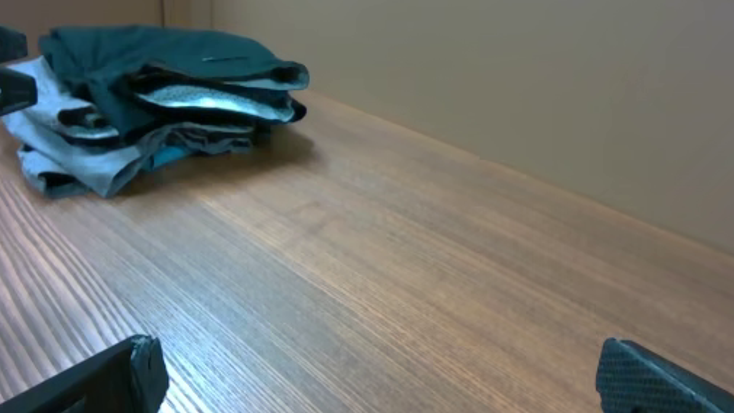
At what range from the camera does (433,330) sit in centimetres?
36.4

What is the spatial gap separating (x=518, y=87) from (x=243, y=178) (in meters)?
0.372

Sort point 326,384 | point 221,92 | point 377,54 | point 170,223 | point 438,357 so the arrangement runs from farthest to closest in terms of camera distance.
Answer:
point 377,54, point 221,92, point 170,223, point 438,357, point 326,384

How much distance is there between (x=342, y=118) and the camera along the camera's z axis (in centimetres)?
75.8

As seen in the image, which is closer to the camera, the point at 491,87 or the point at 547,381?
the point at 547,381

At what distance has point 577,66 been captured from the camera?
0.557m

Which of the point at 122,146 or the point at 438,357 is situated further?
the point at 122,146

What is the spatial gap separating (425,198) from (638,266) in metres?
0.236

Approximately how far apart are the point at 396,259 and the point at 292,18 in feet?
1.894

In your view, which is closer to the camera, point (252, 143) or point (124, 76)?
point (124, 76)

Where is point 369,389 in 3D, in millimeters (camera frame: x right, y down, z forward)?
(2, 119, 312)

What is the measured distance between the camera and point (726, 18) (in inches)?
17.82

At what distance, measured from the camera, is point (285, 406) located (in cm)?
29.4

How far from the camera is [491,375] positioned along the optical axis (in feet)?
1.087

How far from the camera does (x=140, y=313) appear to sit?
1.134 ft

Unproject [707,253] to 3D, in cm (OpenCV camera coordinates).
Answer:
(38.2, 5.3, 51.5)

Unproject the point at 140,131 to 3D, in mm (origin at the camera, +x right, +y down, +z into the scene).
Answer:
(-230, -76, 482)

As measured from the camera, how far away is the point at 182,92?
509 millimetres

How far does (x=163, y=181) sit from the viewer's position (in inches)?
20.30

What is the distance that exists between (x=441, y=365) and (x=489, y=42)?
1.479 feet

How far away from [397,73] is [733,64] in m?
0.429

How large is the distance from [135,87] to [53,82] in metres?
0.114

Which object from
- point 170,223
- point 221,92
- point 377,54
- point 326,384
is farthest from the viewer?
point 377,54
